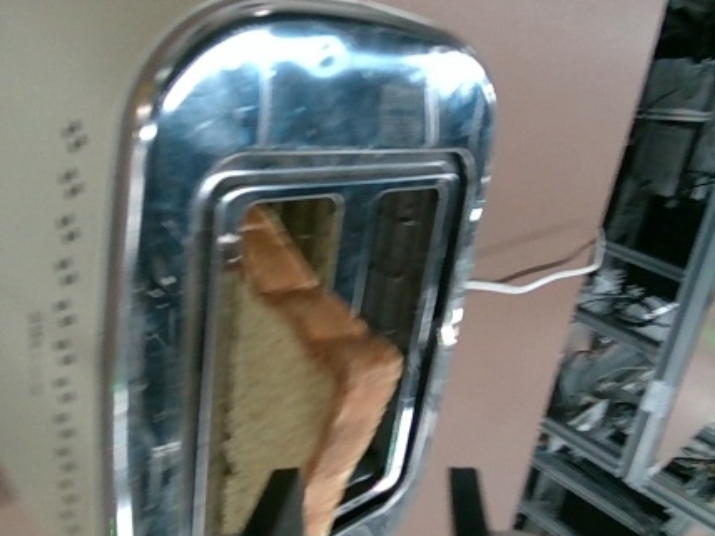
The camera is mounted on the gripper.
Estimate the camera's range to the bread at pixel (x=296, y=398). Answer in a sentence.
Looking through the camera, the bread at pixel (x=296, y=398) is about 17.4 cm away.

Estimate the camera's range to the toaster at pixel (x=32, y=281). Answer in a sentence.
Looking through the camera, the toaster at pixel (x=32, y=281) is about 21.8 cm away.

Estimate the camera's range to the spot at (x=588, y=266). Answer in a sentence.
Looking through the camera, the spot at (x=588, y=266) is about 76.5 cm away.

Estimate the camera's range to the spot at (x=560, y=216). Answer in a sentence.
Looking through the camera, the spot at (x=560, y=216) is about 67.5 cm away.

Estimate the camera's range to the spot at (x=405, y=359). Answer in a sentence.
Looking through the camera, the spot at (x=405, y=359) is about 27.3 cm away.

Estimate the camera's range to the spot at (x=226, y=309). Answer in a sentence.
Looking through the camera, the spot at (x=226, y=309) is about 18.5 cm away.

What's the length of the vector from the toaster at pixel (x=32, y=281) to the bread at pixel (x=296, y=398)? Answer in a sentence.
A straight line from the toaster at pixel (x=32, y=281) to the bread at pixel (x=296, y=398) would be 10.3 cm long.

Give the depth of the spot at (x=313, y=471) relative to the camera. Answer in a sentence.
Along the camera's viewing axis, the spot at (x=313, y=471) is 17.1 cm out.

